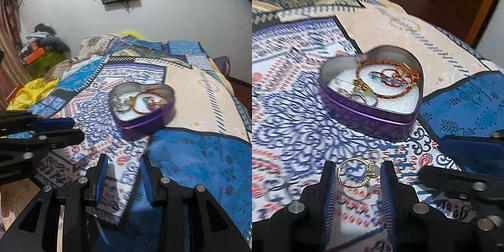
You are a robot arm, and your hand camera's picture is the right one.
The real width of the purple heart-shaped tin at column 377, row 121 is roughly 9.5 centimeters.
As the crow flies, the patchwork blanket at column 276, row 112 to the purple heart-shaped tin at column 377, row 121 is 9.4 centimeters.
